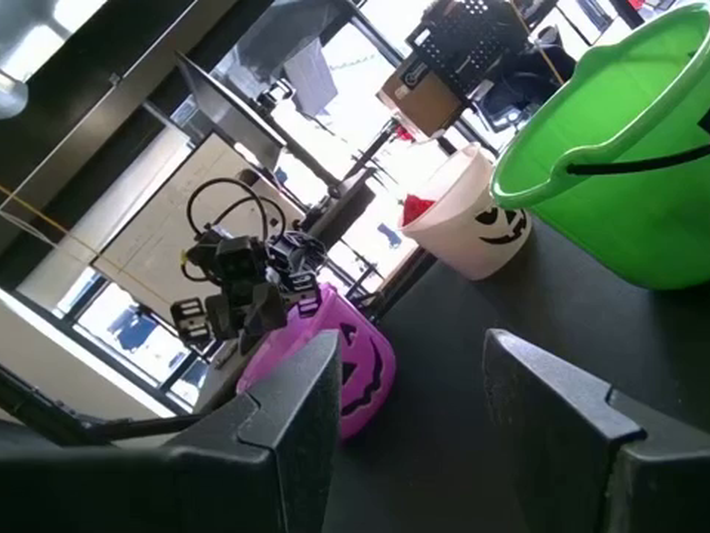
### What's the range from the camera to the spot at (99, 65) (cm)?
335.1 cm.

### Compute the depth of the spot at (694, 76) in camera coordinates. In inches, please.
8.7 in.

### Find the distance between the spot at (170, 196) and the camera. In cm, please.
309.1 cm.

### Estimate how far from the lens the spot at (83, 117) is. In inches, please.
132.2 in.

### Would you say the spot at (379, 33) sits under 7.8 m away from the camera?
Yes.

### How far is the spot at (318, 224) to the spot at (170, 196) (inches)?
86.2 in.

